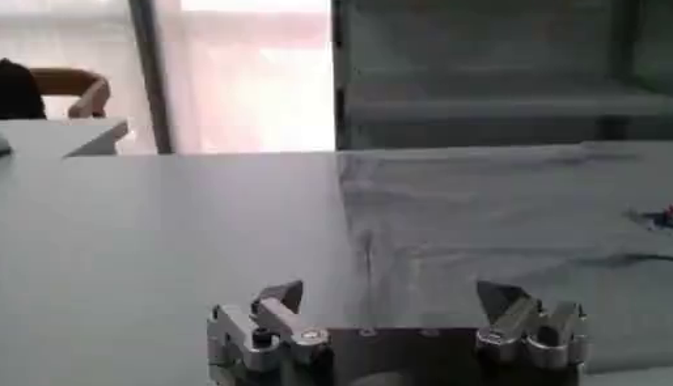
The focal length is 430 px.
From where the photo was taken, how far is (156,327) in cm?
27.3

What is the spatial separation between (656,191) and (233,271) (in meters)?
0.425

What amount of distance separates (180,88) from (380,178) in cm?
141.0

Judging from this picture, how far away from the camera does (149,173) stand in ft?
1.682

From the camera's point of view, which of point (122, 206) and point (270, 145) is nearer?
point (122, 206)

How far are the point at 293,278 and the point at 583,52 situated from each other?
145.8cm

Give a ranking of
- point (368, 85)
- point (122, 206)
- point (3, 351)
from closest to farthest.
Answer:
point (3, 351)
point (122, 206)
point (368, 85)

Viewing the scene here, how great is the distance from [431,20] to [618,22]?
0.614 m

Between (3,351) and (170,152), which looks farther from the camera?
(170,152)

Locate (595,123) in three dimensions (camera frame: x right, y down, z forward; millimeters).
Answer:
(893, -239, 1423)

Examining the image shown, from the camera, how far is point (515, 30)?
134.9cm

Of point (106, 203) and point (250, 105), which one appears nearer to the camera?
point (106, 203)

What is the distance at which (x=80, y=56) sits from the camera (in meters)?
1.662

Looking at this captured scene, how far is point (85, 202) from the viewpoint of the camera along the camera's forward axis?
0.447 meters

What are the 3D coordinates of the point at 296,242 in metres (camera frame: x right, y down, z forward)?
(-0.032, 0.041, 0.359)

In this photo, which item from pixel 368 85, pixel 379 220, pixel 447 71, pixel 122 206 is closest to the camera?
pixel 379 220

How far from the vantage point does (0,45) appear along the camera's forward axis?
165.4cm

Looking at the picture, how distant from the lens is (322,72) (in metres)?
1.588

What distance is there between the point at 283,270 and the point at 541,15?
137.4 centimetres

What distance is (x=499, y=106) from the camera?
1.068 metres

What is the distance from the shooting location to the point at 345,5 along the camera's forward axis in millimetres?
1322

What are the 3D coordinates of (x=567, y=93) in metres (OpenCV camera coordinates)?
(0.637, -0.274, 1.139)

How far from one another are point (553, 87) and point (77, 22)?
165.4cm
